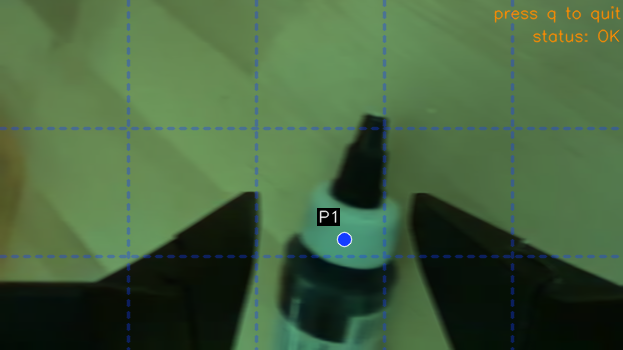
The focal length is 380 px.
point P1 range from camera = 10.4cm.
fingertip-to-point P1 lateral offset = Right by 0.3cm.
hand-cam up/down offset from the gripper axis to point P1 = Down by 0.5cm.
